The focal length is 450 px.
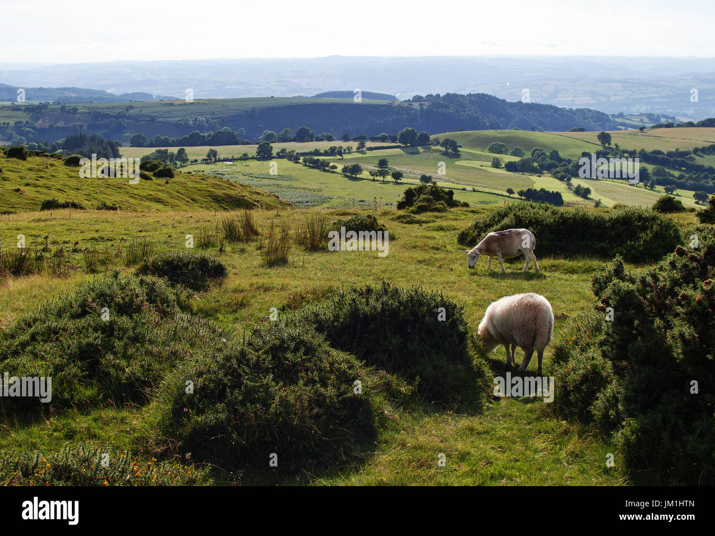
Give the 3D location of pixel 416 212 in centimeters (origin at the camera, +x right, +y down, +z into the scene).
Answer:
(435, -412, 3324)

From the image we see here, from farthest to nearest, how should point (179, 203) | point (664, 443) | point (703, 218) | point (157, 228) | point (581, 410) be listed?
point (179, 203), point (157, 228), point (703, 218), point (581, 410), point (664, 443)

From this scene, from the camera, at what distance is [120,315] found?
30.1ft

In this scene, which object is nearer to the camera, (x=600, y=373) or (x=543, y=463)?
(x=543, y=463)

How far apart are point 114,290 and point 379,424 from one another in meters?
6.55

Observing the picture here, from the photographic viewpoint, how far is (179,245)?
19.8m

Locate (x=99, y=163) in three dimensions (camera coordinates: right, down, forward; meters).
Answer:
(-34.82, -14.12, 60.82)

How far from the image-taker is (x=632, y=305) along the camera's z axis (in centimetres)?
703

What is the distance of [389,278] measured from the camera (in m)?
15.3

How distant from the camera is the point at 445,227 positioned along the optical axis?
2585 cm

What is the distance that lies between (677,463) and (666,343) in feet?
5.41

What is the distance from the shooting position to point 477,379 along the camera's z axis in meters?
8.53

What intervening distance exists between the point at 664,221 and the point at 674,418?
49.5 ft

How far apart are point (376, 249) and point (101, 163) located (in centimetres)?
5566

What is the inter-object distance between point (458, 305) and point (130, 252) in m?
12.4

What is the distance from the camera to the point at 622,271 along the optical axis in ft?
28.2

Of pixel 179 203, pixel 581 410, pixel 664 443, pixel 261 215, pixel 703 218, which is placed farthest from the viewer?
pixel 179 203

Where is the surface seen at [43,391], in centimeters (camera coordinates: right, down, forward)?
(-485, 191, 696)

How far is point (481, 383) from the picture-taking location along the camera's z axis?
8.42 metres

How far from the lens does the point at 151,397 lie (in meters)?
7.16

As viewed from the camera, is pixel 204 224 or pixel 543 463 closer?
pixel 543 463

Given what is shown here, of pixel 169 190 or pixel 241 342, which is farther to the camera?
pixel 169 190

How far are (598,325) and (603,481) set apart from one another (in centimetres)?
362
